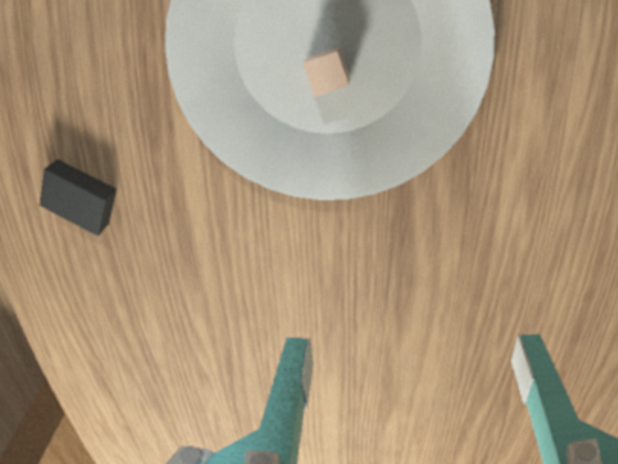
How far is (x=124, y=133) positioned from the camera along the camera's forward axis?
377 mm

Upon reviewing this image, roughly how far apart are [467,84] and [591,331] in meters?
0.299

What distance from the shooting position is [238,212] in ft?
1.317

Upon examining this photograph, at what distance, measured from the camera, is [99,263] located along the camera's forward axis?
1.472ft

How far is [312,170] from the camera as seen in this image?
0.361m

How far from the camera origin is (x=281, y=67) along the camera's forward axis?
0.333 m

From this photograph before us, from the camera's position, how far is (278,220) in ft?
1.314

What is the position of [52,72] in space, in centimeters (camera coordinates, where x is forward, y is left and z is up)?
(35.6, 22.5, 13.3)

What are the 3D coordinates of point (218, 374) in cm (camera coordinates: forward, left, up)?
(50.5, 10.2, -15.6)

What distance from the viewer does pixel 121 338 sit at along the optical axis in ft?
1.633

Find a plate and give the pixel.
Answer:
[316,0]

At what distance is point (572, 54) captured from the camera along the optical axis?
30.0 centimetres

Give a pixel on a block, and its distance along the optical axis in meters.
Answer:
(327, 72), 0.307 meters
